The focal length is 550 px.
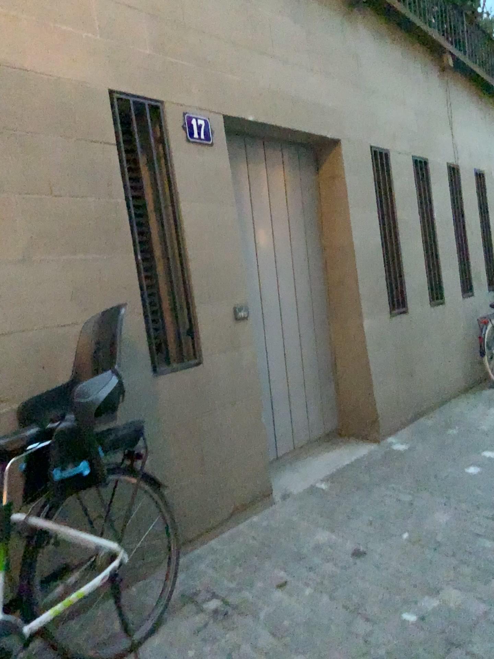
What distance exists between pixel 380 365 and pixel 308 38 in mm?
2555

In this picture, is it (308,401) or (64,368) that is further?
(308,401)

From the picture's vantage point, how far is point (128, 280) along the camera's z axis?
106 inches

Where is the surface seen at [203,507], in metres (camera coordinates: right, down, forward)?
(-0.23, 0.99, 2.93)

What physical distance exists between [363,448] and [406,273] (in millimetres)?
1676

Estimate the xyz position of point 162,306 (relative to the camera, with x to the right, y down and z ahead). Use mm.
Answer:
(-454, -86, 2963)

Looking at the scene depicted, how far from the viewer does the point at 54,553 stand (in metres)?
1.97

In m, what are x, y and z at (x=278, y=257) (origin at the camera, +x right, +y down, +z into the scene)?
(0.23, -0.47, 4.00)

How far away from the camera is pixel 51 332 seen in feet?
7.67

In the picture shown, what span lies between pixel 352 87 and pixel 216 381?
283 centimetres

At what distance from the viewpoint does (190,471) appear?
9.46ft

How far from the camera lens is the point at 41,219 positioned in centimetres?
235

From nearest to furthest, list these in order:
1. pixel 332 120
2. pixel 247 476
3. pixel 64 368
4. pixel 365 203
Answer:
pixel 64 368 → pixel 247 476 → pixel 332 120 → pixel 365 203

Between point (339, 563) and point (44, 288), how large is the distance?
1845 millimetres

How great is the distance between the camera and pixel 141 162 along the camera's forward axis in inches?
114

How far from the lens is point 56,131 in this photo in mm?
2432

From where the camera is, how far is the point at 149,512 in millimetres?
2295

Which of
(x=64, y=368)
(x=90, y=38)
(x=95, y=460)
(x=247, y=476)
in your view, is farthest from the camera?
(x=247, y=476)

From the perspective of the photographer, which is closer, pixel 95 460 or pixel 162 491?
pixel 95 460

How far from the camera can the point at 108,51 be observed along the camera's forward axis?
2.67m

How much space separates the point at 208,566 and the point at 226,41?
2.98m

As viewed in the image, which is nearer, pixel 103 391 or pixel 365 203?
pixel 103 391

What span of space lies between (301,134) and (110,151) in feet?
5.79
